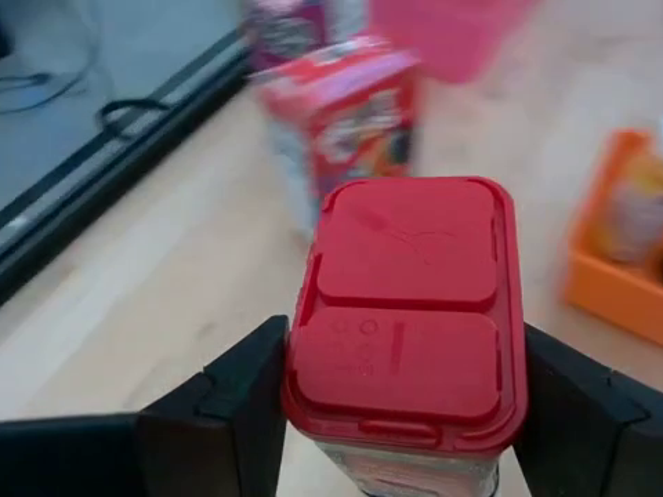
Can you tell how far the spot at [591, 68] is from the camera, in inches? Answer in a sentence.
The estimated depth of the spot at [591, 68] from the camera is 15.5 inches.
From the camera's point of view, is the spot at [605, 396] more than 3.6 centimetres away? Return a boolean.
true
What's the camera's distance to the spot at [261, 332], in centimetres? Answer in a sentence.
In this image, the depth of the spot at [261, 332] is roughly 9.5 centimetres.
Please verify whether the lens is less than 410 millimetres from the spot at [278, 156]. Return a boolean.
true
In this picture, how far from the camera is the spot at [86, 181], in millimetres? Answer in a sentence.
The range from the camera to the spot at [86, 181] is 329 millimetres.
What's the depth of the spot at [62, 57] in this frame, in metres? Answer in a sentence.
The spot at [62, 57] lies at roughly 1.957 metres from the camera.
